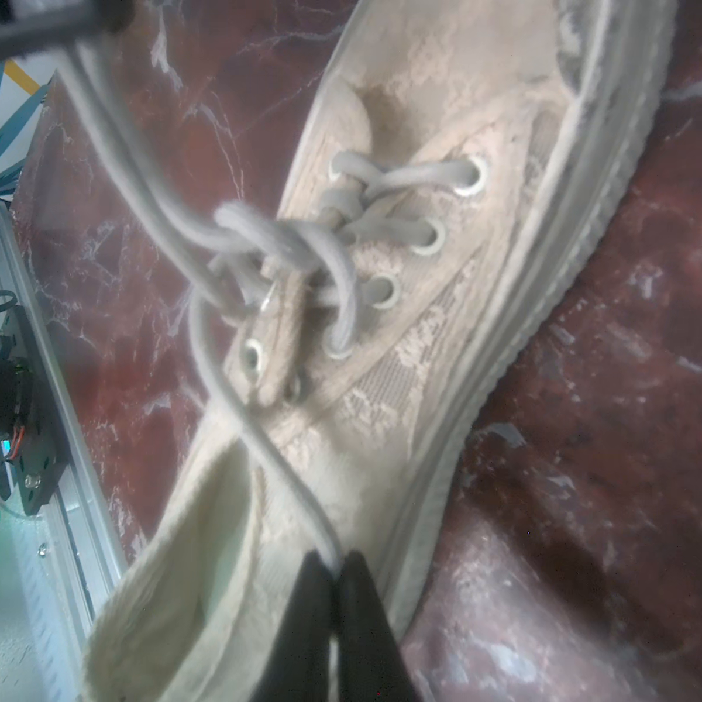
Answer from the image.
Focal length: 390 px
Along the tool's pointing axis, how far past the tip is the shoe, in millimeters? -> 46 mm
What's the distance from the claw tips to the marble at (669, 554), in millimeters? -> 87 mm
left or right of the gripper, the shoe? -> Right
